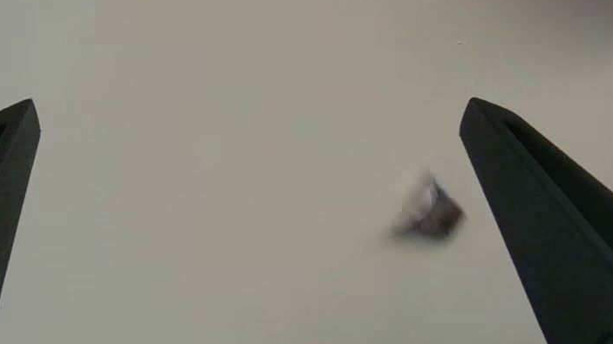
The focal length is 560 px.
How far into the scene is the capsule at pixel (427,215), counting from the camera?
(A) 21.8 centimetres
(B) 31.6 centimetres
(B)

What's the camera depth reading for the spot at pixel (475,251)?
(A) 14.5 centimetres
(B) 31.5 centimetres
(B)

Distance of the spot at pixel (139,322) from the lens?
(A) 73.2 centimetres
(B) 49.6 centimetres
(C) 22.7 centimetres
(D) 33.5 centimetres
(D)

Report the depth value at the spot at pixel (432,342).
(A) 16.5 centimetres
(B) 31.0 centimetres
(C) 8.8 centimetres
(B)

What depth would a depth sensor at the camera report for the spot at pixel (48,118)?
(A) 21.8 centimetres
(B) 12.6 centimetres
(C) 7.3 centimetres
(D) 37.5 centimetres
(D)

